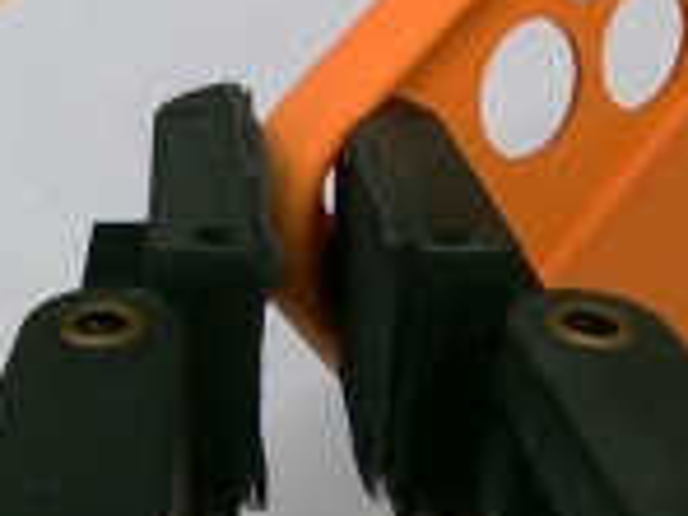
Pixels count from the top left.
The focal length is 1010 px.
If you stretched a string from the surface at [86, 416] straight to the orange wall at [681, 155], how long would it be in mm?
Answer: Estimated: 97 millimeters.
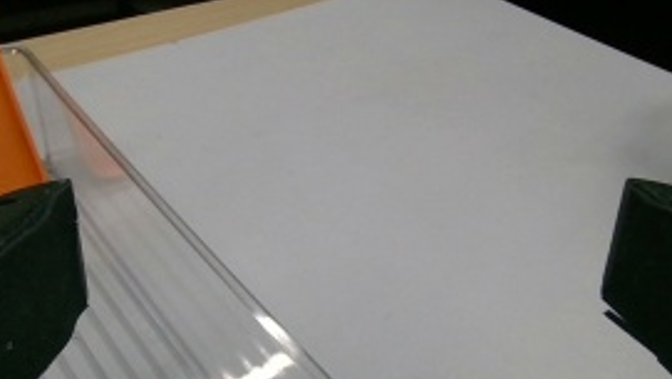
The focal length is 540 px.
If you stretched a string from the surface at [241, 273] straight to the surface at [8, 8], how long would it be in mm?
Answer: Estimated: 1876 millimeters.
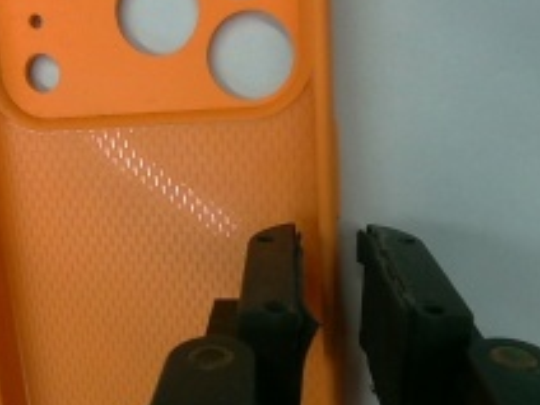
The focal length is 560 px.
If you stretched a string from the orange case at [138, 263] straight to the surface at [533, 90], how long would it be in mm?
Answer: Estimated: 86 millimeters.
